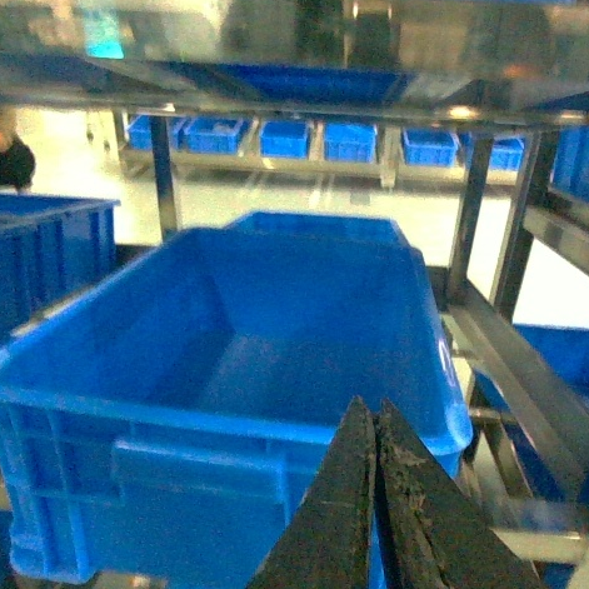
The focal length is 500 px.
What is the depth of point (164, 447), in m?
0.30
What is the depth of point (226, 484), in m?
0.30
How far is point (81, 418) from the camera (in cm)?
31.0
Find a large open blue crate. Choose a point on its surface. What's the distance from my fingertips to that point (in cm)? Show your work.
Where the fingertips would meet: at (363, 415), depth ≈ 10.1 cm
Large open blue crate: at (226, 352), depth ≈ 70.6 cm
Forward = object depth - fingertip depth = 70.6 - 10.1 = 60.5 cm
Right of the fingertips ≈ -13.8 cm
Down from the fingertips ≈ 4.7 cm
Total distance = √(forward² + right² + down²) = √(60.5² + (-13.8)² + 4.7²) = 62.2 cm
